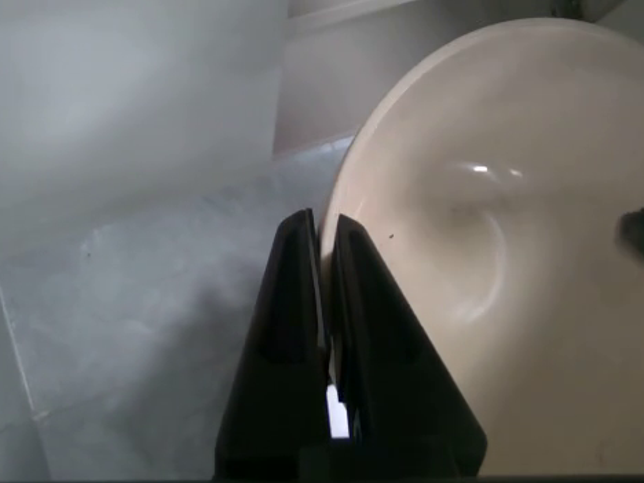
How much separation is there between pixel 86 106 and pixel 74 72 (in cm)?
4.4

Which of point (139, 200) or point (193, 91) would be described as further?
point (139, 200)

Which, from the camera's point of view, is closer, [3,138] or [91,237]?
[3,138]

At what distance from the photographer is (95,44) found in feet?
0.761

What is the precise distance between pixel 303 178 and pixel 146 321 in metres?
0.324

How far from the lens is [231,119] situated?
1.319ft

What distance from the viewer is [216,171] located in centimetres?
55.6

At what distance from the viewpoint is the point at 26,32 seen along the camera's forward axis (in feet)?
0.669

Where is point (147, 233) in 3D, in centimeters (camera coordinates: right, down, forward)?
(-26.2, -1.2, 66.0)

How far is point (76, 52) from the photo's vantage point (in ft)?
0.762

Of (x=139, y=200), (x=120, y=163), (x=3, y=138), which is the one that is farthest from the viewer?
(x=139, y=200)

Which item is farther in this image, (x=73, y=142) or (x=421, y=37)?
(x=421, y=37)

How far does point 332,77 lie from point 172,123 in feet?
1.083

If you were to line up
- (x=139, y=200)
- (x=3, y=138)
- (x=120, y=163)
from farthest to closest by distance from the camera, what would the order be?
(x=139, y=200), (x=120, y=163), (x=3, y=138)

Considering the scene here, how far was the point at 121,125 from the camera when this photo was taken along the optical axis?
1.099 feet

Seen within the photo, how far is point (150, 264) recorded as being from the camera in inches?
25.95

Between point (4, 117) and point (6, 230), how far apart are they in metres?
0.279

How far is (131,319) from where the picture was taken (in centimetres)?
65.3

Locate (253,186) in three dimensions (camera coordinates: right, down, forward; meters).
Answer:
(-0.107, -0.085, 0.694)

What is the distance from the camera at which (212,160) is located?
503 mm

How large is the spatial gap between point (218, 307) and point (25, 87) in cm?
47.3

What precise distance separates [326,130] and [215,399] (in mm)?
436

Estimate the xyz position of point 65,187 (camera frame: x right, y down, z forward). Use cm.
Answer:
(-25.1, -5.3, 42.1)
